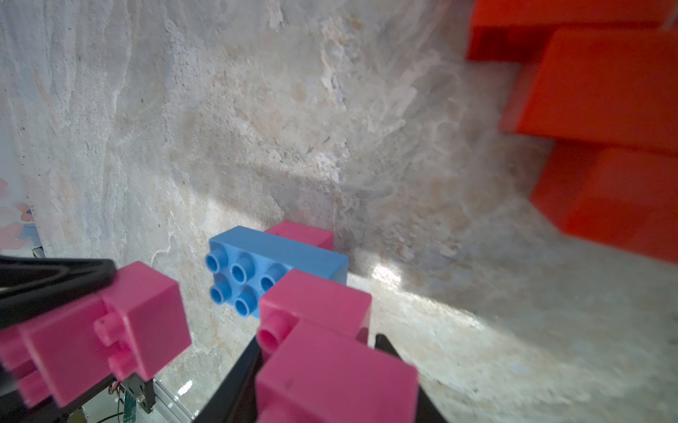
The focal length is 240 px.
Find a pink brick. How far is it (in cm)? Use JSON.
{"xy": [326, 379], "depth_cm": 5.4}
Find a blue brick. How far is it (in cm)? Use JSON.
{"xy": [250, 257], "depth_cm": 10.1}
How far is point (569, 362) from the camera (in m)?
0.09
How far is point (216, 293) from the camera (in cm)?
11.3
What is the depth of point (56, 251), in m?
0.39
